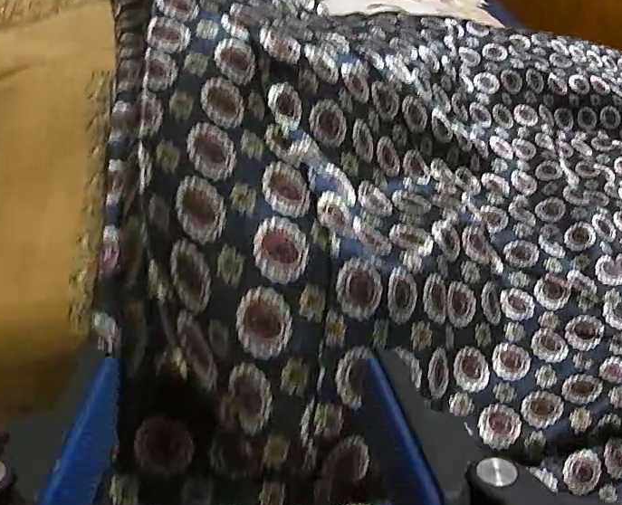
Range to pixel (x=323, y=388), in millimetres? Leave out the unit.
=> 139
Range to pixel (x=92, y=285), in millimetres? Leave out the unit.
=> 129
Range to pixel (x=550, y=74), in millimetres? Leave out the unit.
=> 319
